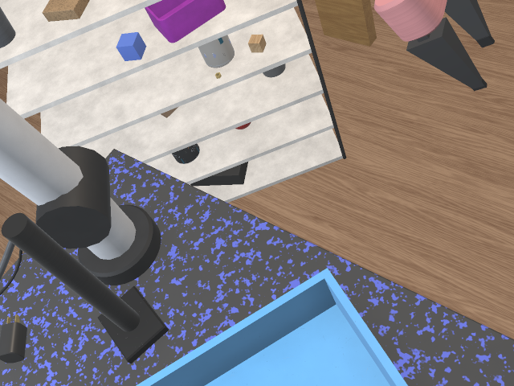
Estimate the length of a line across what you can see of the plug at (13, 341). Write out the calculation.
True size ≈ 5.2 cm
Endpoints: (13, 322), (13, 362)
Size in the image = 362 - 322 = 40 px
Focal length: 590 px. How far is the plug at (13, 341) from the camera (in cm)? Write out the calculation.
Distance = focal length × true size / size in the image = 590 × 5.2 / 40 = 76.7 cm
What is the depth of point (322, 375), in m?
0.68
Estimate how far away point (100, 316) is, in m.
0.80
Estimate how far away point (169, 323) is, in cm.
77.8
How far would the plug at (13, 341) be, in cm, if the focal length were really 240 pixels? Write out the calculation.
Distance = focal length × true size / size in the image = 240 × 5.2 / 40 = 31.2 cm
